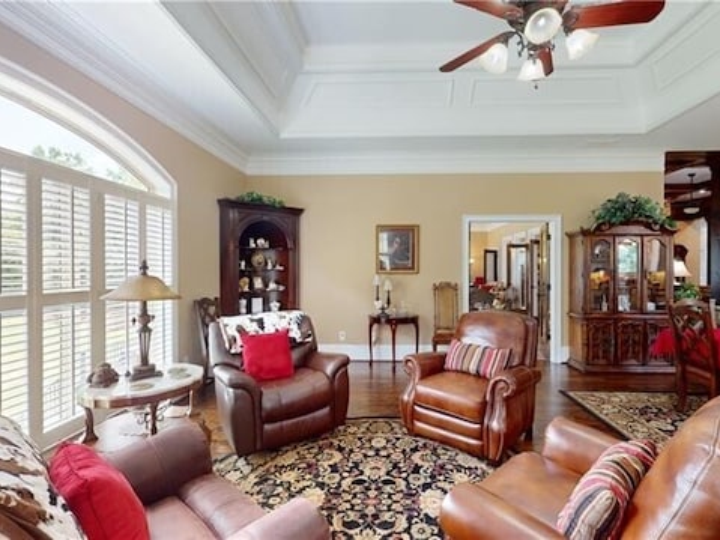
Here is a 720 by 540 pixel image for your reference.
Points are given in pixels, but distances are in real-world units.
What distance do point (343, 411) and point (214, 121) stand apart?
327 cm

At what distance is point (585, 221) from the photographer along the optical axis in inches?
216

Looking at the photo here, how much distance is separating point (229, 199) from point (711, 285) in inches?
256

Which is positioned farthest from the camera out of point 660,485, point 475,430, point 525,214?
point 525,214

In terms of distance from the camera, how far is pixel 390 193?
5.80 m

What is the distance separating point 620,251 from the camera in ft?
16.5

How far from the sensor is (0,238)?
2.48 metres

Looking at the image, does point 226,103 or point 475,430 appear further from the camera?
point 226,103

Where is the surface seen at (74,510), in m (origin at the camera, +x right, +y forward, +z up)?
(-0.73, 1.10, -0.62)

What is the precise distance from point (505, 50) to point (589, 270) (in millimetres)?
3446

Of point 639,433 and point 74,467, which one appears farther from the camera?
point 639,433

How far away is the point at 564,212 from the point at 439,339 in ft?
8.04

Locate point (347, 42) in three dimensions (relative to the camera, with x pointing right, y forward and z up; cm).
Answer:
(-11, 420, 231)

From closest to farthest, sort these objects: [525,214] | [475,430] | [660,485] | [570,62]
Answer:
1. [660,485]
2. [475,430]
3. [570,62]
4. [525,214]

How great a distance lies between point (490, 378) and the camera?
2.97m

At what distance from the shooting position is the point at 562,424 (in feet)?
6.24

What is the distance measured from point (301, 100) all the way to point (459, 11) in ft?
6.55

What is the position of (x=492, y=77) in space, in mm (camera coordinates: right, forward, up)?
(1435, 4368, 2075)

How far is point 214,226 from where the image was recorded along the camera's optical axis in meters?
4.97

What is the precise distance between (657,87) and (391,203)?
3280 mm

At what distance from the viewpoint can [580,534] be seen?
3.73 feet

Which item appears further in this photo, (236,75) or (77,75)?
(236,75)

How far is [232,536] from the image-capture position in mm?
1271
